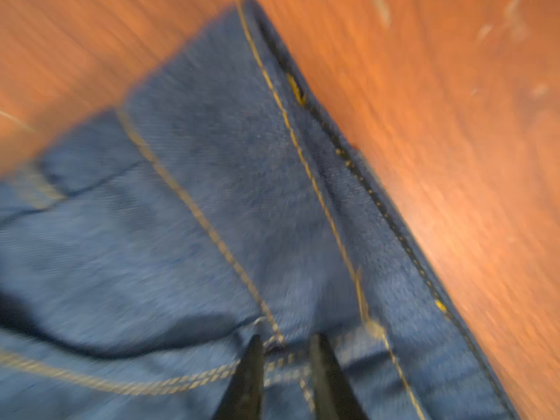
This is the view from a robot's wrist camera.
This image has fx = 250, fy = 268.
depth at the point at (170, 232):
0.091 m
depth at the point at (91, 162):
0.086 m
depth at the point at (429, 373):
0.100 m
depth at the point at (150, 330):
0.104 m
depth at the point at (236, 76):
0.074 m
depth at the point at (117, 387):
0.111 m
